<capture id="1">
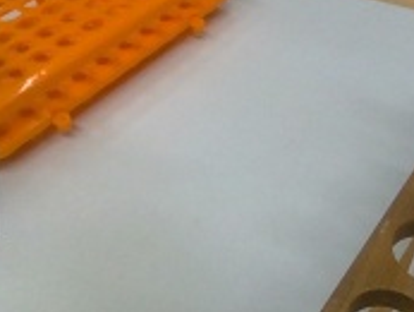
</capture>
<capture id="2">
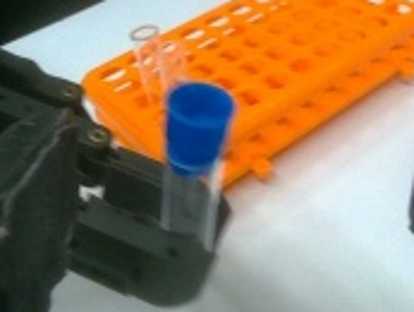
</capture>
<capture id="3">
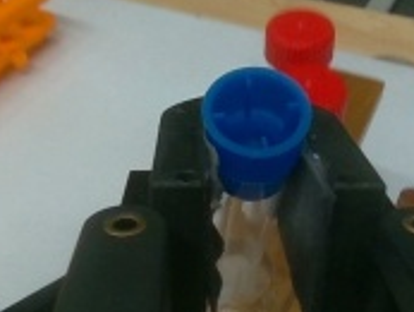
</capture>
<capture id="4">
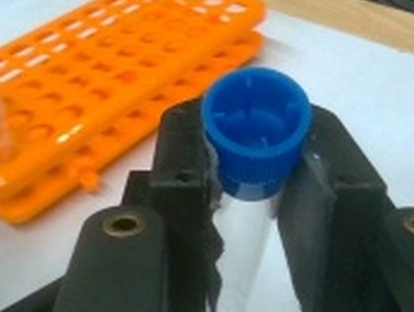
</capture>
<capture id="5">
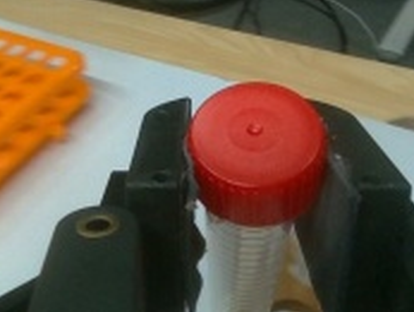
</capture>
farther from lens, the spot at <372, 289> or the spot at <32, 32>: the spot at <32, 32>
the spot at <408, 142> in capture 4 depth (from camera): 0.336 meters
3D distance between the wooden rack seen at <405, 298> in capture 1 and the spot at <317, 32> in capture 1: 0.283 meters
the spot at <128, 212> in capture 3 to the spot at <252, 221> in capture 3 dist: 0.033 meters
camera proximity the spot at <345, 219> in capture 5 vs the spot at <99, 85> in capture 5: the spot at <345, 219> in capture 5
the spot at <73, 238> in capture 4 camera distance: 0.300 meters
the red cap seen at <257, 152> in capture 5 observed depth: 0.073 meters
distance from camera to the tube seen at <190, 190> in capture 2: 0.129 meters
